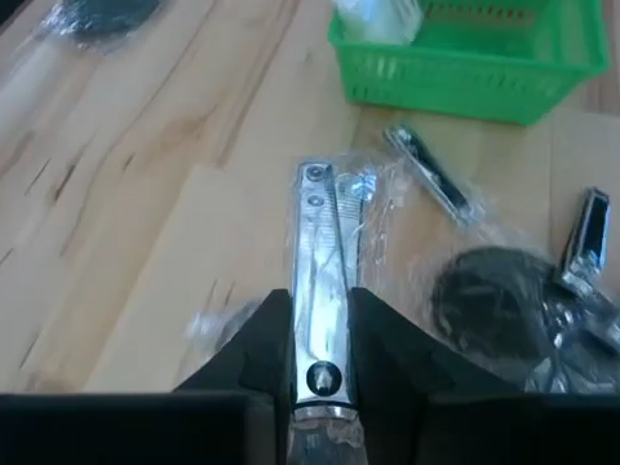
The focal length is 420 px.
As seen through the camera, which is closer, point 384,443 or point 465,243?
point 384,443

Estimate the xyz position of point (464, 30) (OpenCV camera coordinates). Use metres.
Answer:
(0.117, -0.154, 0.325)

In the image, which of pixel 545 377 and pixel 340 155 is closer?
pixel 545 377

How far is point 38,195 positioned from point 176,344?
0.143m

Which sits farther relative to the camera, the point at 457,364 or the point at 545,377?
the point at 545,377

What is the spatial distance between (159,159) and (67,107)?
93mm

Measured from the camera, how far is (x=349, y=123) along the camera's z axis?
287 millimetres

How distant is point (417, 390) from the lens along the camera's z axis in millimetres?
61

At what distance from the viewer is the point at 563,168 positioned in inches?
10.48

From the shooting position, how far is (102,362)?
21.1 cm

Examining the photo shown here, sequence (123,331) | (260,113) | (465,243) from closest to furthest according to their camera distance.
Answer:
(123,331), (465,243), (260,113)

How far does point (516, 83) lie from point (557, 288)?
0.391 feet

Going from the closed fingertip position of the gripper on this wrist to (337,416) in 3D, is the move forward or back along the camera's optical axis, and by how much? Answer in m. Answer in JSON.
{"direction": "back", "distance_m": 0.026}

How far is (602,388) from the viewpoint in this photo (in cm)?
19.4

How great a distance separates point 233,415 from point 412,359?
0.140 feet

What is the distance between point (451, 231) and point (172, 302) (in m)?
0.163

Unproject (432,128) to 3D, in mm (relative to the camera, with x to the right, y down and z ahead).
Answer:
(81, -69, 284)

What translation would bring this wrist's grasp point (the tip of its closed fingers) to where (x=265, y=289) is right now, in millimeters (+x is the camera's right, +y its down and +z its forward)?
(-28, 11, 120)

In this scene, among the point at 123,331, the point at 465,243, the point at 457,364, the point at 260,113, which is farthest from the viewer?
the point at 260,113

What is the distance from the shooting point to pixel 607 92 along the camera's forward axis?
297 mm

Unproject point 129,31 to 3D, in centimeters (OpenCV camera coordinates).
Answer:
(-14.9, -16.7, 33.8)

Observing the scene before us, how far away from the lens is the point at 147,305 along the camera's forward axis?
0.741 ft

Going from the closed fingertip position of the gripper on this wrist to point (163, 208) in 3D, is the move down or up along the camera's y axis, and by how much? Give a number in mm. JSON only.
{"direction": "up", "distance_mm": 35}

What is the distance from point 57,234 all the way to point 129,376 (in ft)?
0.342

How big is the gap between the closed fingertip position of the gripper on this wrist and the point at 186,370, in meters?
0.130

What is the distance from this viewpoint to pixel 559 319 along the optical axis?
0.208m

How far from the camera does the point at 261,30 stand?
13.21 inches
